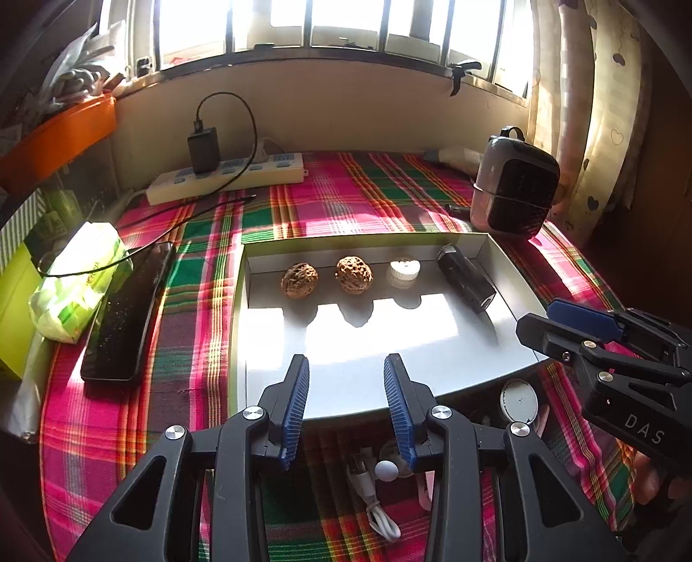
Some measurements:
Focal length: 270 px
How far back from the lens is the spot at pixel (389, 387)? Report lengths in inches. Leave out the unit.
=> 4.2
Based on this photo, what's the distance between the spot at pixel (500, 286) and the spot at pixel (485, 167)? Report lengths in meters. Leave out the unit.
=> 0.142
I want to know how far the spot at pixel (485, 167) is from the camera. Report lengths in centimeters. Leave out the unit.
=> 25.7
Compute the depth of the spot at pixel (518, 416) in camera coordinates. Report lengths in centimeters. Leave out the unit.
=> 12.6
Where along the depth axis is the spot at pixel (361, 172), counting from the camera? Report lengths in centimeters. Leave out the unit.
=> 41.1
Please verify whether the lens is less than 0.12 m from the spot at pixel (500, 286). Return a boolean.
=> False
